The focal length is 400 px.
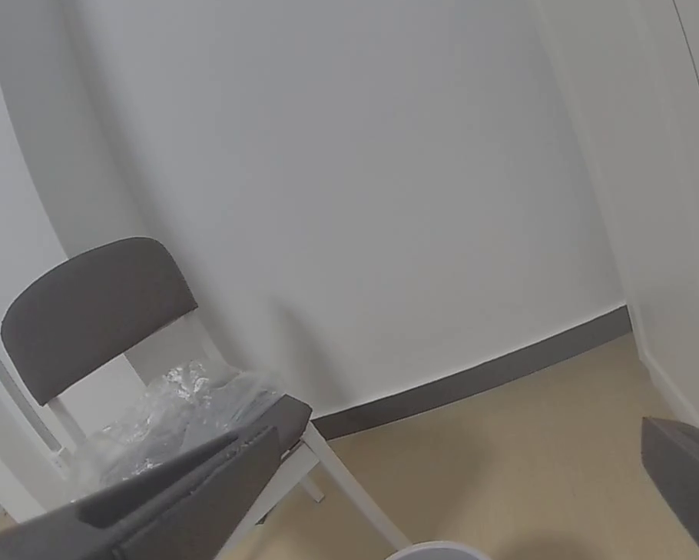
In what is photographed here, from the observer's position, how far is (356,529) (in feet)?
2.884

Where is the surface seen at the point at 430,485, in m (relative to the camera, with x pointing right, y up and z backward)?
(0.171, -0.489, -0.886)

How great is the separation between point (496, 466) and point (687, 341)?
0.536 meters

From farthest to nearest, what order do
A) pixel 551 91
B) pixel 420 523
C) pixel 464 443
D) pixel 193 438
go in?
1. pixel 464 443
2. pixel 420 523
3. pixel 551 91
4. pixel 193 438

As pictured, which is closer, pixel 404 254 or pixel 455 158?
pixel 455 158

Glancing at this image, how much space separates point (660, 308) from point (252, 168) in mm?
910

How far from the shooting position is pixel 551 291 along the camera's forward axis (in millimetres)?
914

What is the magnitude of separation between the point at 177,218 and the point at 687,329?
44.99 inches

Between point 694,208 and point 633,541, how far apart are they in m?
0.579

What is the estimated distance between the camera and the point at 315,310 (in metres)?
1.070

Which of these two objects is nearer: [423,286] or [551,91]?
[551,91]

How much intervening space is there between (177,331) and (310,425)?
60.8 centimetres

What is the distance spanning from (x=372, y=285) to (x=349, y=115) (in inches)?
16.32

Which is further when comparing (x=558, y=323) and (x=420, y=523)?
(x=558, y=323)

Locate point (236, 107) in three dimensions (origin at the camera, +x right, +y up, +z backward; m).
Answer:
(-0.284, 0.397, -0.902)

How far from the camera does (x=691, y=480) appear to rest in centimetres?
5.9

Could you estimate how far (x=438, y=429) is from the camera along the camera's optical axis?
1.040 m

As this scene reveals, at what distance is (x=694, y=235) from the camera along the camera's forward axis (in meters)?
0.315

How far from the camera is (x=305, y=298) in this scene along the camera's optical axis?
106.0 centimetres

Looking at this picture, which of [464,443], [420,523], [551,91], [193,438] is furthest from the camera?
[464,443]

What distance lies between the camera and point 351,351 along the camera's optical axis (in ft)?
3.606

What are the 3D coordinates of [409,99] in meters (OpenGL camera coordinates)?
(0.121, 0.394, -0.810)

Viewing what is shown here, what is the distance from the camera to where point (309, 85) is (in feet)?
2.776
